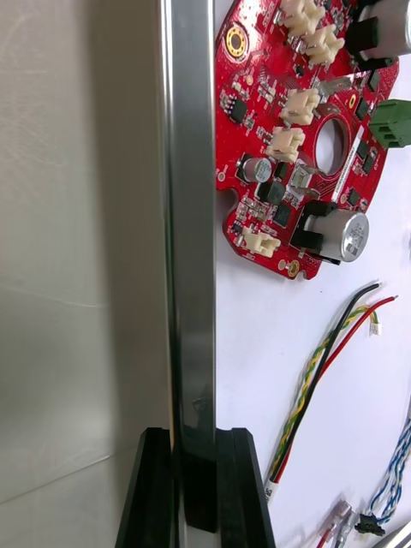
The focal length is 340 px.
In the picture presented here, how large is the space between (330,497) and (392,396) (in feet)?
0.22

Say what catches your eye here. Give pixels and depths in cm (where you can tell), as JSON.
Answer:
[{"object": "table", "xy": [77, 258], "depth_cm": 9.2}, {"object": "round red circuit board", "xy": [300, 138], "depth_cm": 9.2}, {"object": "metal tray", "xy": [191, 215]}]

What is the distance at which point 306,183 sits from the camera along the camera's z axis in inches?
4.33

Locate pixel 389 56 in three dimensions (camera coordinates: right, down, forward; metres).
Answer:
(0.057, -0.065, 0.100)

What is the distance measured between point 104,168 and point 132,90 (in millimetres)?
22

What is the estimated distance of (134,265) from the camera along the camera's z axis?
0.327 feet

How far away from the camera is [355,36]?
0.326 ft

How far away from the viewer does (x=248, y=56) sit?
0.09 m

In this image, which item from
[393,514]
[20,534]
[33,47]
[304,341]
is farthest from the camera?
[393,514]

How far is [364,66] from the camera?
0.11 m

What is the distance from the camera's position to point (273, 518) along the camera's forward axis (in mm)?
160

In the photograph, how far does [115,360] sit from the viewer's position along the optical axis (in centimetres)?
10.3

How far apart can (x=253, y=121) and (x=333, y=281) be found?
8.3 centimetres

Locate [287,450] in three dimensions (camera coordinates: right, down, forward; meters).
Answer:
(0.040, 0.080, 0.151)

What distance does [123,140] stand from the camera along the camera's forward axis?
3.58 inches

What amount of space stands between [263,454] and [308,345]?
5.1 centimetres

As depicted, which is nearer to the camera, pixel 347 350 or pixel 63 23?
pixel 63 23

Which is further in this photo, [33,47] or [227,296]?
[227,296]
